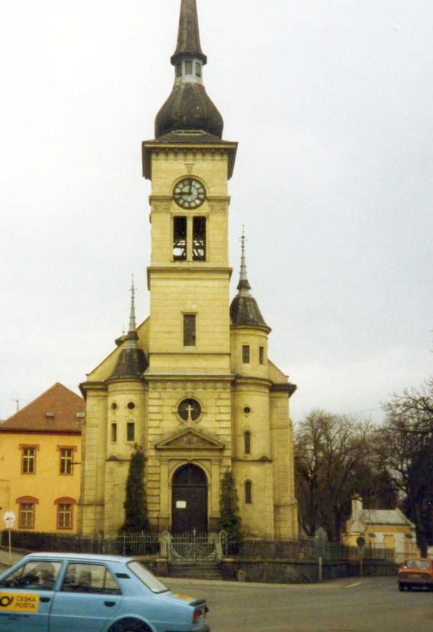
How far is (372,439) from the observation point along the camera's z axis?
221 feet

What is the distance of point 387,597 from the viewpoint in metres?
29.2

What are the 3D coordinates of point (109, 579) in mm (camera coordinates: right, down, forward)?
(-1368, 3368, 12041)

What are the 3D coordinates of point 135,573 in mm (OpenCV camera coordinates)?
(-1046, 3336, 12241)

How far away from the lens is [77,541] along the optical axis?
41.8 meters

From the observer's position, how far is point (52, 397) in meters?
66.9

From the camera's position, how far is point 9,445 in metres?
62.3

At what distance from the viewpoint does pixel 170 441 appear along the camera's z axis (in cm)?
4297

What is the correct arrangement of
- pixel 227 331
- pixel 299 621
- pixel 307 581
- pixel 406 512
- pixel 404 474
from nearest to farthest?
pixel 299 621
pixel 307 581
pixel 227 331
pixel 404 474
pixel 406 512

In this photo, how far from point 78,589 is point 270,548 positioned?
29.2 metres

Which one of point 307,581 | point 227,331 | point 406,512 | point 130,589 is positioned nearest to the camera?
point 130,589

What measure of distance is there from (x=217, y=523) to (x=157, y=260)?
42.6ft

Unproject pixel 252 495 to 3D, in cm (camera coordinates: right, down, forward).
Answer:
(167, 828, 4396)

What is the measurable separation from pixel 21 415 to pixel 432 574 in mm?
36728

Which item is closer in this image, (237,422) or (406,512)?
(237,422)

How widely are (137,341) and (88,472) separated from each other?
701 centimetres

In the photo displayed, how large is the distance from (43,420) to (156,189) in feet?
77.0

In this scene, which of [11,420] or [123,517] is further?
[11,420]

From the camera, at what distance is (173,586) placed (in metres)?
29.7

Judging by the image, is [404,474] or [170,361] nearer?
[170,361]

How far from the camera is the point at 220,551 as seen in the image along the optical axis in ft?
126

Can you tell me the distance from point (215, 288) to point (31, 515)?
954 inches

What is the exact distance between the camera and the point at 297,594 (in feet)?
95.5
